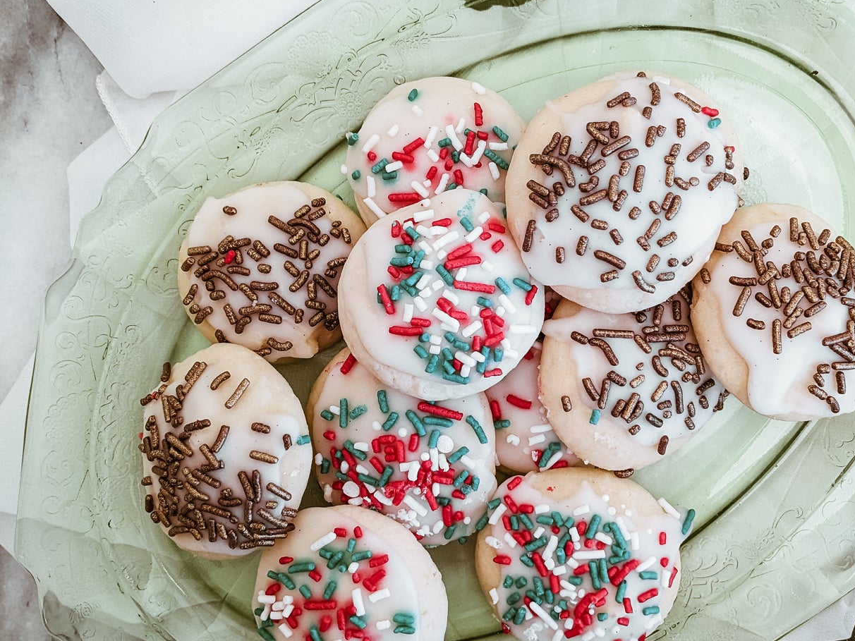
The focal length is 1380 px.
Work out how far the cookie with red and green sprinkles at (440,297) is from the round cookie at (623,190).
Roughly 5.8 centimetres.
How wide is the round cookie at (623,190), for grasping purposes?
Roughly 6.6 centimetres.
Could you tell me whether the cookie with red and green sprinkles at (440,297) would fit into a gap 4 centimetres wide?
Nope.
